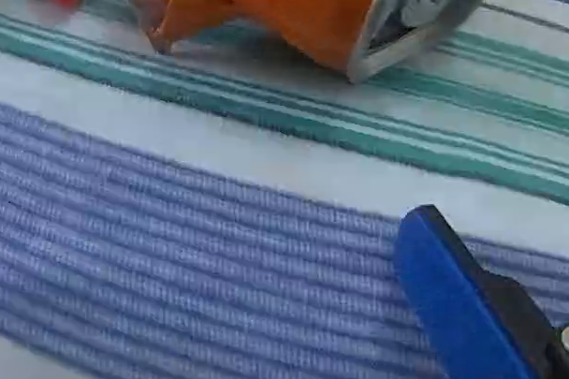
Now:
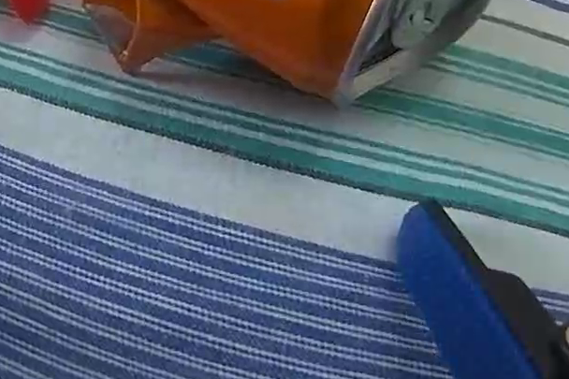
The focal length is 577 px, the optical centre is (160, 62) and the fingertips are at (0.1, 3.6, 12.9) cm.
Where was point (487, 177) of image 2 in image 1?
[489, 148]
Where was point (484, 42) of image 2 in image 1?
[487, 29]
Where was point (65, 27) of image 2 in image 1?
[101, 12]
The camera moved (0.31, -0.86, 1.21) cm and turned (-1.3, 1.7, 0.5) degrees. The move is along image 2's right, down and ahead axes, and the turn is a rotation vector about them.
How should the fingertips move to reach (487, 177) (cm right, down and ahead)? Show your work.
Same point in image 1: (489, 148)
Lens distortion: large, but it mostly cancels out here
Corrected for the turn = (489, 148) rotated by (1.3, -1.7, -0.5) degrees = (466, 131)
Parallax in y = 131 - 177 = -46 px
Pixels from centre = 131 - 62 = 69 px
Depth = (focal length * move down - pixels from centre * move ahead) / parallax = (577 * (-0.86) - 69 * 1.21) / (-46) = (-496.22 - 83.49) / (-46) = -579.71 / (-46) = 12.6 cm
Right of the camera ~ 8.2 cm
Down from the camera ~ 2.9 cm
Offset = (right, down, depth) - fingertips = (8.2, 2.9, 12.6) - (0.1, 3.6, 12.9) = (8.1, -0.7, -0.3) cm
Between the fingers? no
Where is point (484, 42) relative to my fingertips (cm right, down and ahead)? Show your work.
Same point in image 1: (487, 29)
Lens distortion: too large to triangulate
Estimated depth ~ 14.2 cm
Right of the camera ~ 9.0 cm
Down from the camera ~ -0.6 cm
Offset = (right, down, depth) - fingertips = (9.0, -0.6, 14.2) - (0.1, 3.6, 12.9) = (8.9, -4.2, 1.3) cm
Between the fingers? no
